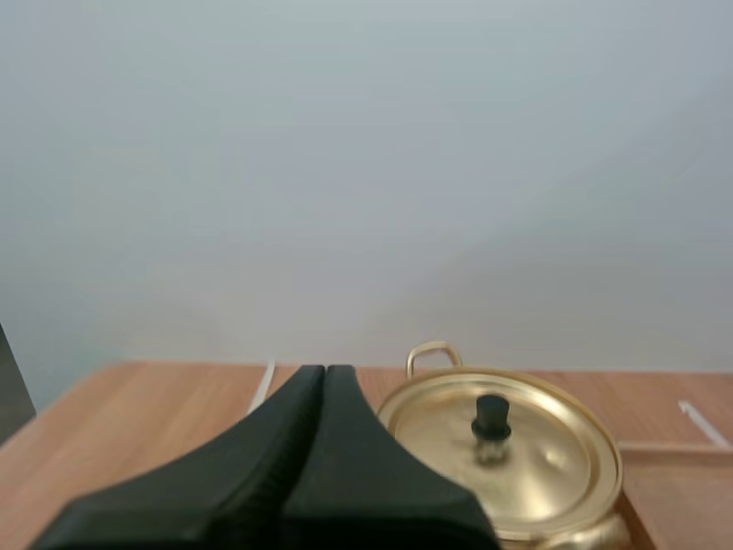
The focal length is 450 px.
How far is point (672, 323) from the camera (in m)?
0.50
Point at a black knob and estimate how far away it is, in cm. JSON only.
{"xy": [489, 426], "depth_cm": 30.4}
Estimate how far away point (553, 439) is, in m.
0.32
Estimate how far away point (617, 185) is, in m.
0.44
